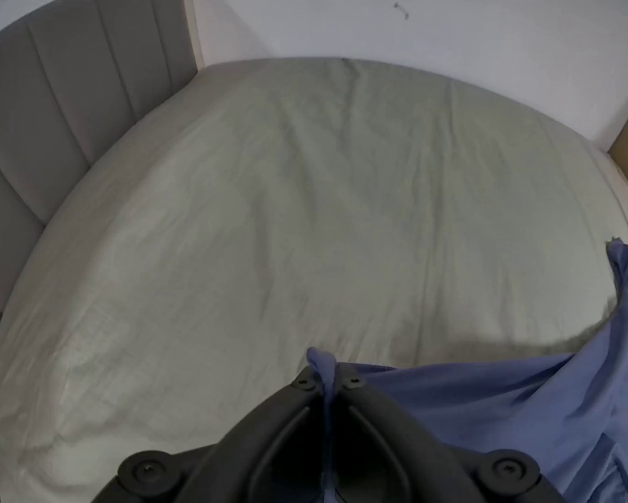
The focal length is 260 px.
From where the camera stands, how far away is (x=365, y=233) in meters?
0.24

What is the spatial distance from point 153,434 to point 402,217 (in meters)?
0.30

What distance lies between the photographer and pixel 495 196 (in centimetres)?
26.9

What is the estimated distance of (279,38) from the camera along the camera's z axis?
563 millimetres

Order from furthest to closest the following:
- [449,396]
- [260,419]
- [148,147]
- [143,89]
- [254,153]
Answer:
[143,89] > [148,147] > [254,153] > [449,396] > [260,419]

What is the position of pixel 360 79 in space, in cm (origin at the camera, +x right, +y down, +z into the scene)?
(9.5, -37.2, 46.8)

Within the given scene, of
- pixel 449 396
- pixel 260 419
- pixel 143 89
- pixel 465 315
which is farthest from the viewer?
pixel 143 89

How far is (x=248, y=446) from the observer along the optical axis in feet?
0.18

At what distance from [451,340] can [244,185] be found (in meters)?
0.26

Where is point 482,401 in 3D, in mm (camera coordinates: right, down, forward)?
(129, 116, 147)

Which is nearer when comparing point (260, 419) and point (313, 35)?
point (260, 419)

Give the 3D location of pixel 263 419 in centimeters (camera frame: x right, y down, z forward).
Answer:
(-1.6, 5.1, 6.7)

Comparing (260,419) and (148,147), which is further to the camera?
(148,147)

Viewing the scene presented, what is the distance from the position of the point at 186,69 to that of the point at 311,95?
446 mm

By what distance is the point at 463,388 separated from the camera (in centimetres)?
15.0

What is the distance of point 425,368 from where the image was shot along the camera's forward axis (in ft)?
0.53

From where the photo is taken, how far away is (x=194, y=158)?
0.32 meters

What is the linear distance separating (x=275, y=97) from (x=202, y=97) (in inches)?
7.20

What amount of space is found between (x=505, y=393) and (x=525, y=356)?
0.139 feet

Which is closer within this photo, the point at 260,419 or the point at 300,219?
the point at 260,419

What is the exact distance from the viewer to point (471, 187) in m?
0.28

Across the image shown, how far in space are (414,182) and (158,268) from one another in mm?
291

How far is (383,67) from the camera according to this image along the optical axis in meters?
0.54
